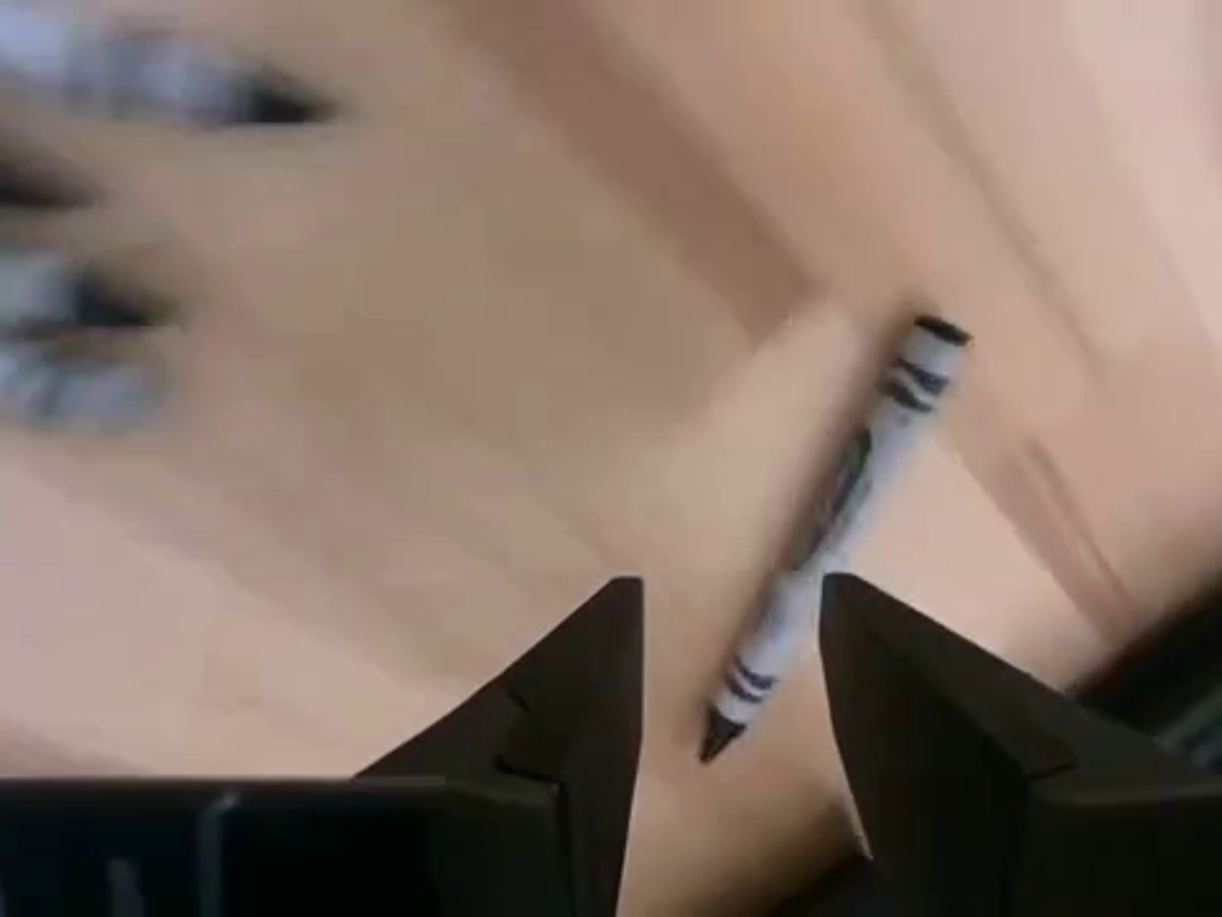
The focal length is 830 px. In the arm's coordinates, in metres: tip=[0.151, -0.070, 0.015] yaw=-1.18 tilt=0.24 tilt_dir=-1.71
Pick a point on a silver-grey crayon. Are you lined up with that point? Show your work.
Silver-grey crayon: at (836, 531)
Going straight down, the gripper lands at: (694, 502)
Gap right in the image ≈ 0.025 m
Gap up in the image ≈ -0.009 m
Image right, in the arm's axes = (cos(yaw), sin(yaw)) = (cos(-1.18), sin(-1.18)) = (0.381, -0.925)
Image up, in the arm's axes = (-sin(yaw), cos(yaw)) = (0.925, 0.381)
Move = gap right × image right + gap up × image up = 0.025 × (0.381, -0.925) + (-0.009) × (0.925, 0.381) = (0.001, -0.027) m
Goal = tip + move = (0.151, -0.070) + (0.001, -0.027) = (0.152, -0.097) m
Distance to move = √(0.001² + (-0.027)²) = 0.027 m
Lined up (within 0.02 m)? 0.027 ≥ 0.02, so no
